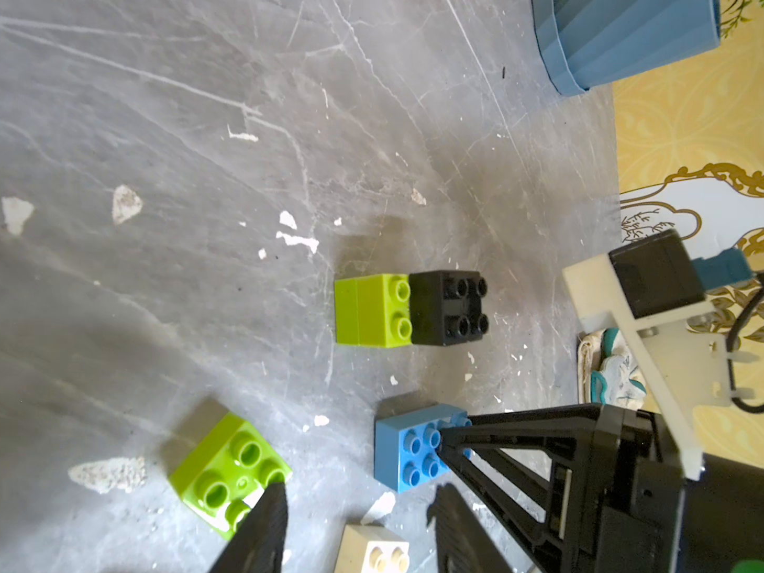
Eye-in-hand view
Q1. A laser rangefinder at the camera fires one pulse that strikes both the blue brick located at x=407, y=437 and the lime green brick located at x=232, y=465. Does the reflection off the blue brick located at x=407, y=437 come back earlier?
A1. no

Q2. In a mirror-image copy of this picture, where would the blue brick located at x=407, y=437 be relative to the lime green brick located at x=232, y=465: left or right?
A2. left

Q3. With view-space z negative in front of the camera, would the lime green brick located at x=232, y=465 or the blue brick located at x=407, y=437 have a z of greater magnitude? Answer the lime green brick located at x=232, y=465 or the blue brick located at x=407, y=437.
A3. the blue brick

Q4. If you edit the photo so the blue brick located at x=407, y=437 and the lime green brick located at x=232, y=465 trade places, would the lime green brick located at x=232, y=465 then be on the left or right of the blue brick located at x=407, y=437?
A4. right

